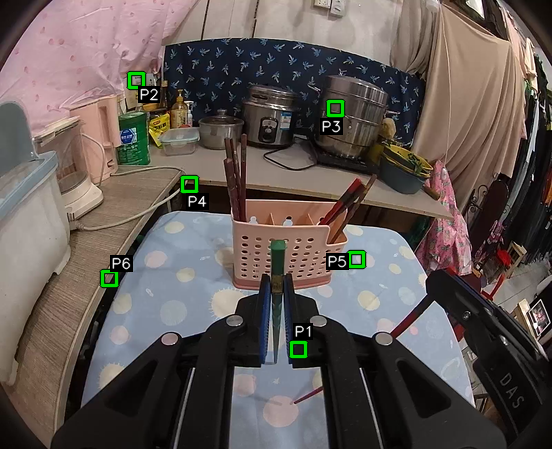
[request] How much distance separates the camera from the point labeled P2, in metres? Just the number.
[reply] 0.649
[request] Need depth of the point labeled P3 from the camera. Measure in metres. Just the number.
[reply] 0.684
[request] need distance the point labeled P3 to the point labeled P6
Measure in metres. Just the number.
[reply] 0.831
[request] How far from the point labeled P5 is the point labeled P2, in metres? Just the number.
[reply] 1.126
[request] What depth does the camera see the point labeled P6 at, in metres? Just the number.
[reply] 0.261
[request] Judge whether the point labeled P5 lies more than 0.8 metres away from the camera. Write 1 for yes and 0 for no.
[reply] 0
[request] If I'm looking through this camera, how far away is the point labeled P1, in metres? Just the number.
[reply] 0.068
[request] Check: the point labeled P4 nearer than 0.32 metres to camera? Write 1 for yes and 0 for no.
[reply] 0
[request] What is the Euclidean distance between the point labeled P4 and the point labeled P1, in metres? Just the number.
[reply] 0.722
